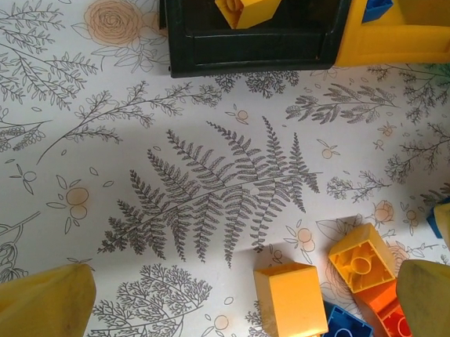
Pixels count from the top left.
The distance from the gripper fingertips to the black bin seen at <302, 38> is what in m?

0.170 metres

Tell me whether the yellow-orange bin seen at <427, 27> is left or right of the end effector.

right

depth of the yellow-orange bin seen at <427, 27>
In m, please.

0.235 metres

How far left or right of the fingertips is the blue lego seen at <349, 335> in m?

right: 0.068 metres

How far should I advance the hand so its fingertips are level with the blue lego seen at <349, 335> in m?

0.057 metres

